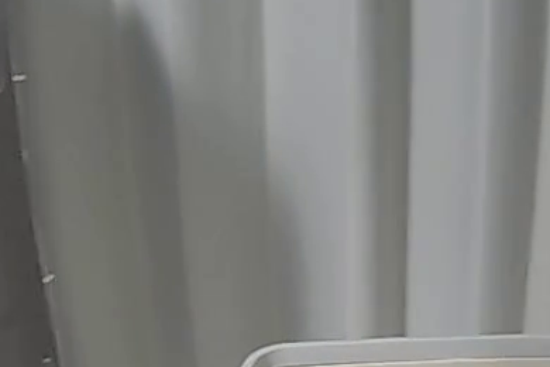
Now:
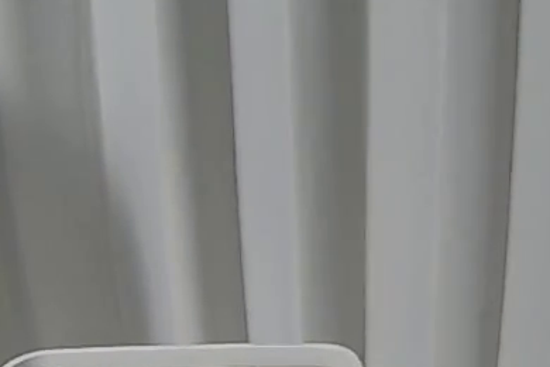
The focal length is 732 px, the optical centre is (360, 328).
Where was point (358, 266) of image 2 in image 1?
[522, 261]
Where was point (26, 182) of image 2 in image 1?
[194, 172]
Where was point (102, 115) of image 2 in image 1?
[268, 105]
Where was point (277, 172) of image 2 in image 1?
[458, 168]
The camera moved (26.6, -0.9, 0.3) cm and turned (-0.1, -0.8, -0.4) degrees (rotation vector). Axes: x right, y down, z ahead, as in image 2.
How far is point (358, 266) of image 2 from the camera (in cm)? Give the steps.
In image 1: (522, 261)
Lens distortion: small
Corrected for the turn = (522, 261) rotated by (0.1, 0.8, 0.4) degrees = (533, 261)
Shift in x = 533 - 358 = 175 px
Pixels from centre = 533 - 360 = 173 px
Depth = (focal length * move right - pixels from centre * move ahead) / shift = (732 * 26.6 - 173 * 0.3) / 175 = (19471.2 - 51.9) / 175 = 19419.3 / 175 = 111.0 cm
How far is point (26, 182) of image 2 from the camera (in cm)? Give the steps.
In image 1: (194, 172)
Lens distortion: too large to triangulate
Depth by eye: about 98.4 cm
